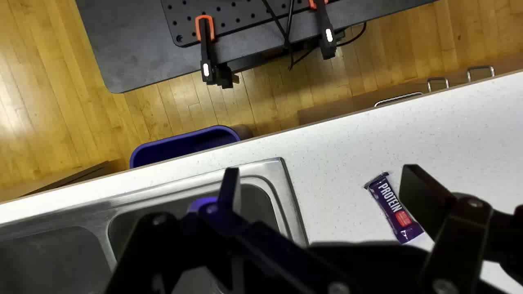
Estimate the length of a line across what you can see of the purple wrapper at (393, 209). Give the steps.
True size ≈ 13.7 cm
Endpoints: (374, 178), (412, 238)
Size in pixels = sqrt((412 - 374)^2 + (238 - 178)^2) = 71 px
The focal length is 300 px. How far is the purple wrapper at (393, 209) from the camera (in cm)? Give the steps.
Distance from the camera = focal length * true size / size in pixels = 300 * 13.7 / 71 = 57.9 cm
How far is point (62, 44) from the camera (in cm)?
144.5
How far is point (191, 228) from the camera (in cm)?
10.9
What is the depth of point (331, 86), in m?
1.37
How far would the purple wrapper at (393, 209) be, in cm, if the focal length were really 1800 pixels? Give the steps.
Distance from the camera = focal length * true size / size in pixels = 1800 * 13.7 / 71 = 347.3 cm
